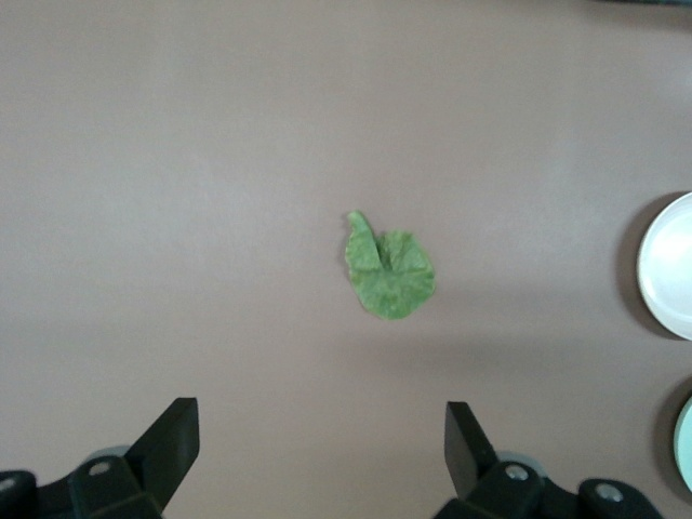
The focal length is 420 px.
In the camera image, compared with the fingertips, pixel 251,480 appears lower.
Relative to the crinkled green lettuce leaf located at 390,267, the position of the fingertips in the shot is lower.
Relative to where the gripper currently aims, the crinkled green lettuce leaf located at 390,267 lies 6.2 centimetres right and 2.5 centimetres up.
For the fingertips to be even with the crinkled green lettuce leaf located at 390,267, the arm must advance 37.4 centimetres.
